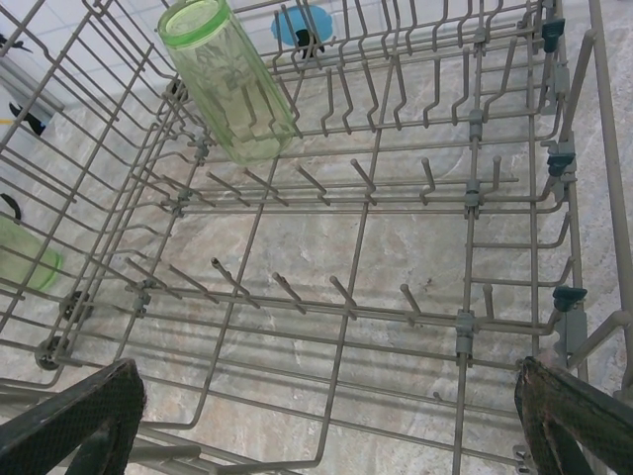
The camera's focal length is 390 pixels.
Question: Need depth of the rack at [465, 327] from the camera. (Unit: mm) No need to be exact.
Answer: 260mm.

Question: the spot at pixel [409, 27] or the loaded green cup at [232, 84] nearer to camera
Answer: The loaded green cup at [232, 84].

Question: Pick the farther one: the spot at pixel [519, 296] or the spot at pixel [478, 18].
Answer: The spot at pixel [478, 18].

